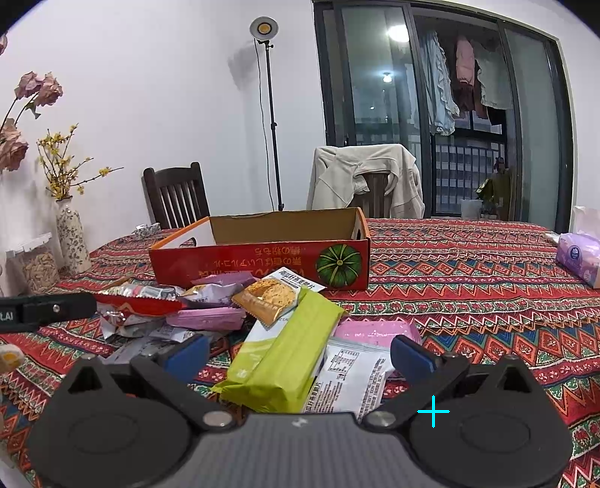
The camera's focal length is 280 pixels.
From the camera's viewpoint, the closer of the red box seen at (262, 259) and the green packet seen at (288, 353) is the green packet.
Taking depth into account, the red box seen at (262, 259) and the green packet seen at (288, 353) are 7.2 in apart.
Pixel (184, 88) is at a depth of 43.5 in.
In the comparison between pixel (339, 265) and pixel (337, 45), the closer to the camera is pixel (339, 265).
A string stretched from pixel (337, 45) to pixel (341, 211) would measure 77.7 in.
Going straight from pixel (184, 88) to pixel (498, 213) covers 152.7 in.
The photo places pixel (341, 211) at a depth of 21.4 in.
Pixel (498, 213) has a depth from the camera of 122.0 in.
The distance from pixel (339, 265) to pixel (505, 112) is 163.1 in.
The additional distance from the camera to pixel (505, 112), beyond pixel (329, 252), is 87.5 in.
